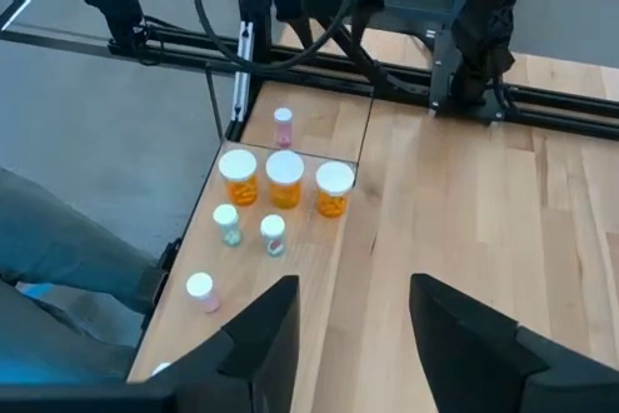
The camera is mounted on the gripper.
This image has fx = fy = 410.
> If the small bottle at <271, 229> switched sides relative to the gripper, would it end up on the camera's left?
No.
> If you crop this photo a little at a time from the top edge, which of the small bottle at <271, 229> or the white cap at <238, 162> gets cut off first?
The white cap.
